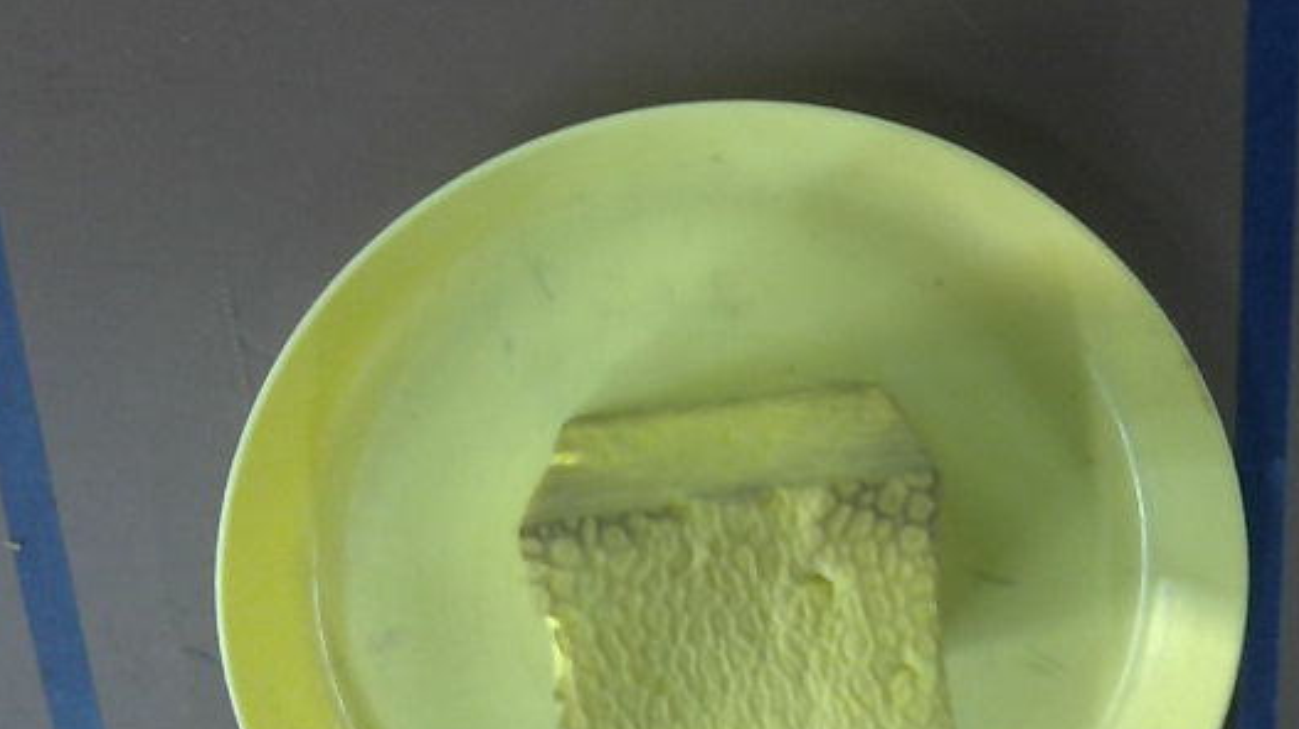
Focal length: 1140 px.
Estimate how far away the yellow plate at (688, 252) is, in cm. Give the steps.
Physical size: about 18.5 cm
Opposite edges: (220, 559), (1243, 559)
Size in pixels = 1243 - 220 = 1023 px
Distance = focal length * physical size / size in pixels = 1140 * 18.5 / 1023 = 20.6 cm
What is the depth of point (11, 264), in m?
0.208
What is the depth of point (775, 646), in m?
0.165
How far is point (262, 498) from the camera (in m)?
0.204
